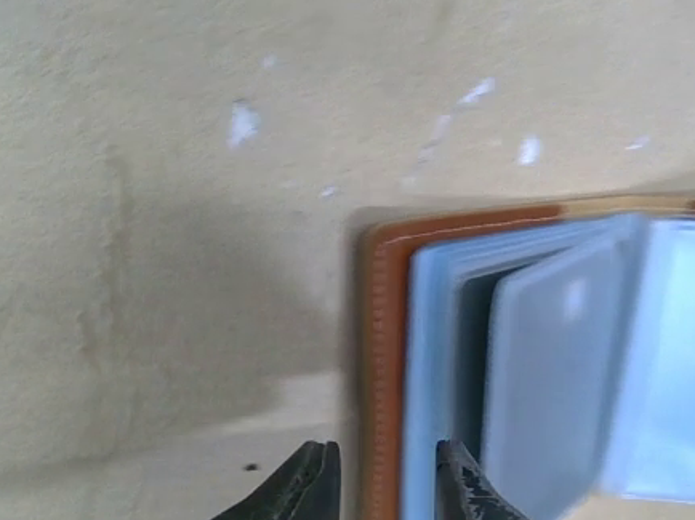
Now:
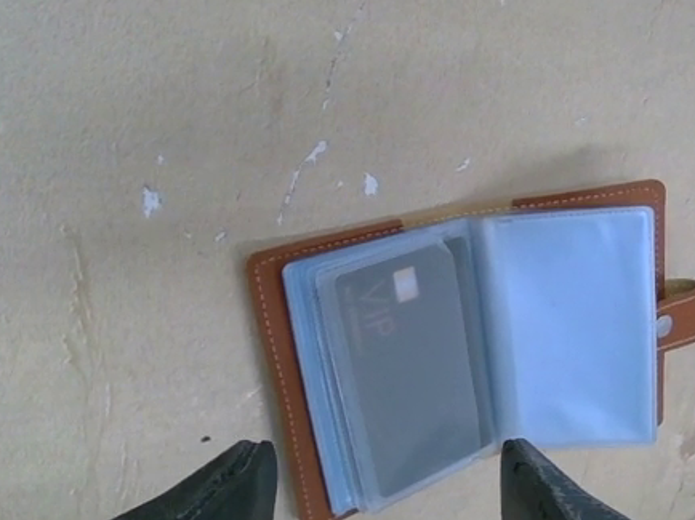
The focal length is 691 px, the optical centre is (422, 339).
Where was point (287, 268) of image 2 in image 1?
[420, 253]
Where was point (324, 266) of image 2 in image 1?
[469, 258]
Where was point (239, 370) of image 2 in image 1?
[313, 380]
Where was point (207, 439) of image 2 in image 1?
[253, 467]
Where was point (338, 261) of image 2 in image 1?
[482, 254]
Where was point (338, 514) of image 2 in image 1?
out of view
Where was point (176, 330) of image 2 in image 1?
[243, 318]
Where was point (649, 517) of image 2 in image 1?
out of view
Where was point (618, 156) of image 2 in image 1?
out of view
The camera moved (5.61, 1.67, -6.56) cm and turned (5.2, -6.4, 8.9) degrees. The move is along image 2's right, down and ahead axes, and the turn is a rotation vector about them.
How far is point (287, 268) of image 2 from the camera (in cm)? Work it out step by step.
In image 1: (420, 253)
Lens distortion: small
With the camera's turn undone = (420, 253) rotated by (-5.2, 6.4, -8.9) degrees = (489, 311)
Disparity in x = 489 - 287 = 202 px
Pixels from centre = 489 - 422 = 67 px
Depth = (focal length * move right - pixels from centre * move ahead) / disparity = (691 * 5.61 - 67 * (-6.56)) / 202 = (3876.51 - (-439.52)) / 202 = 4316.03 / 202 = 21.4 cm
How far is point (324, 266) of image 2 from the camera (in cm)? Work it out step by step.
In image 1: (469, 258)
Lens distortion: small
With the camera's turn undone = (469, 258) rotated by (-5.2, 6.4, -8.9) degrees = (538, 308)
Disparity in x = 538 - 324 = 214 px
Pixels from centre = 538 - 422 = 116 px
Depth = (focal length * move right - pixels from centre * move ahead) / disparity = (691 * 5.61 - 116 * (-6.56)) / 214 = (3876.51 - (-760.96)) / 214 = 4637.47 / 214 = 21.7 cm
